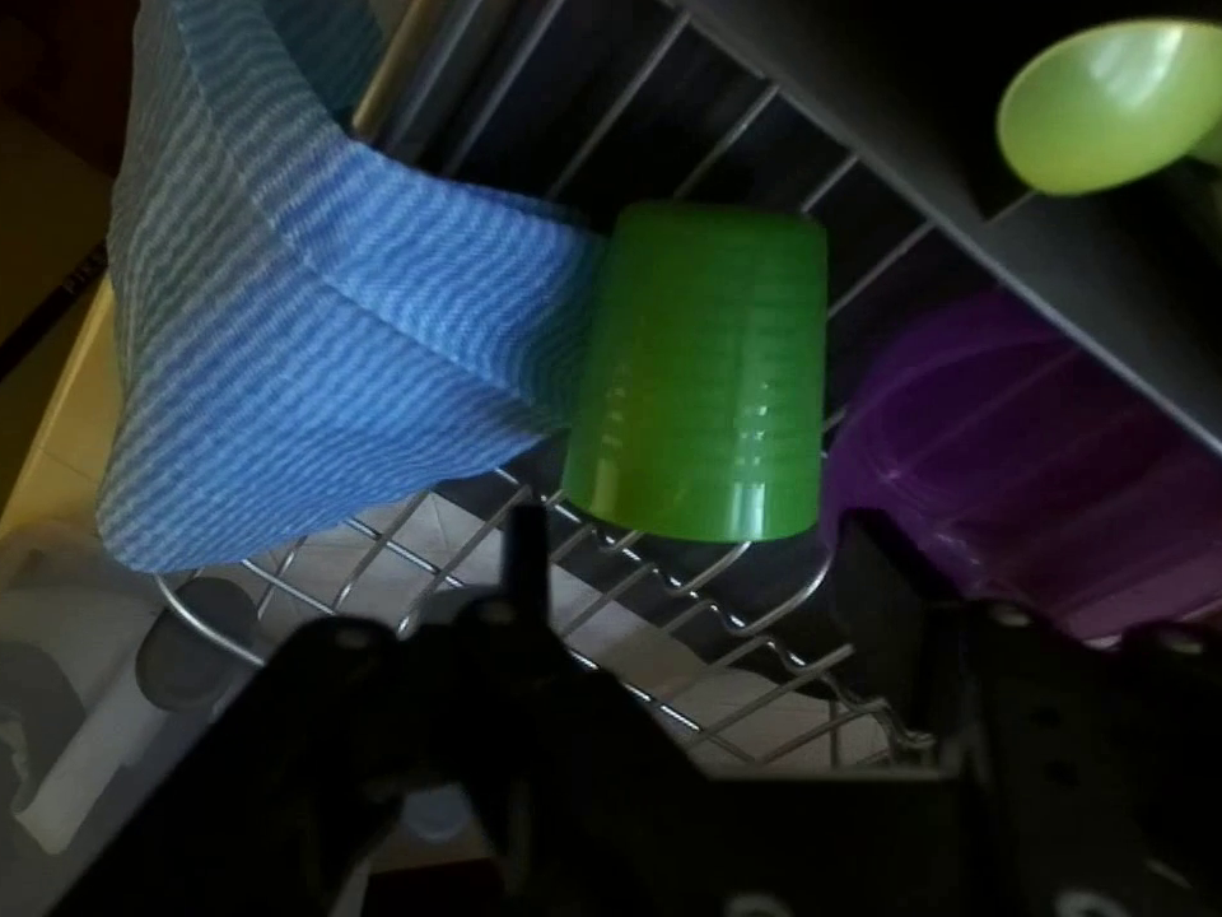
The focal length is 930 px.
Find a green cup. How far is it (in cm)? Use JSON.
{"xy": [702, 377], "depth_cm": 21.8}
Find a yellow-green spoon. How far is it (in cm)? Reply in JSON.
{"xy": [1128, 108], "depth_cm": 14.2}
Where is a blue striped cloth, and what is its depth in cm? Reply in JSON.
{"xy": [359, 292], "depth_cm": 23.8}
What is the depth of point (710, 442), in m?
0.217
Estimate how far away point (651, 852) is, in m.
0.074
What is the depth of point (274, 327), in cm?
24.9
